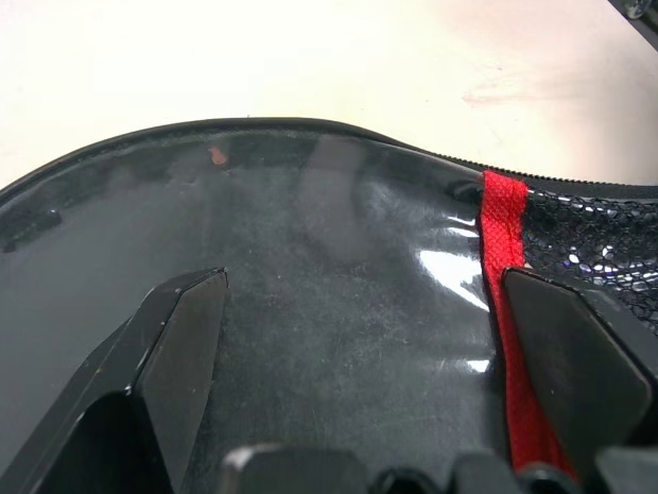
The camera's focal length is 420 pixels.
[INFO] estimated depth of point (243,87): 168 millimetres.
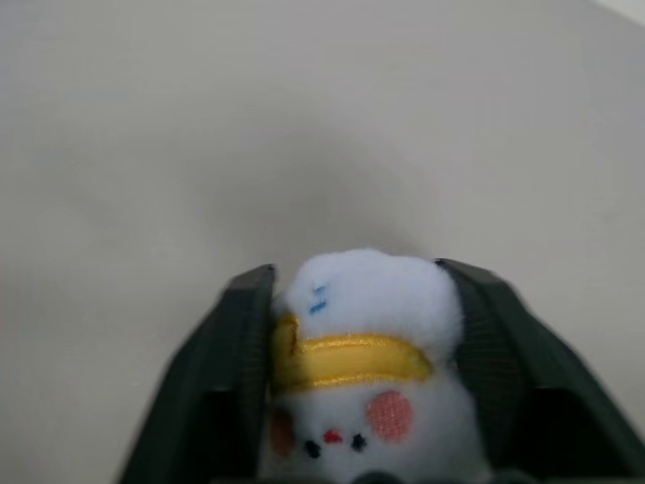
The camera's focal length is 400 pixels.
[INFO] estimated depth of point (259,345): 76 millimetres.
